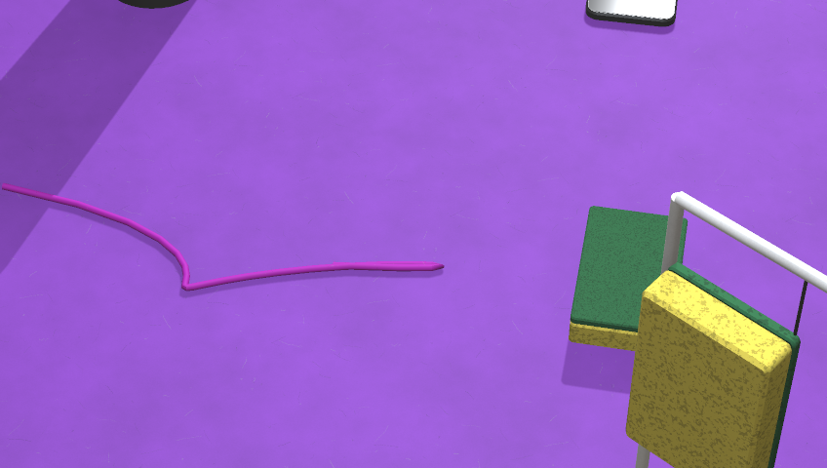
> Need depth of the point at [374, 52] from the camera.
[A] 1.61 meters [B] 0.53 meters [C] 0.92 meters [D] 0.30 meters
A
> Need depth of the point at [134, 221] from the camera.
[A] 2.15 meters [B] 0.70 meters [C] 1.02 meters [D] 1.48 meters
D
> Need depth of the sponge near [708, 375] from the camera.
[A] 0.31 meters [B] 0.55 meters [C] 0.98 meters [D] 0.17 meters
C
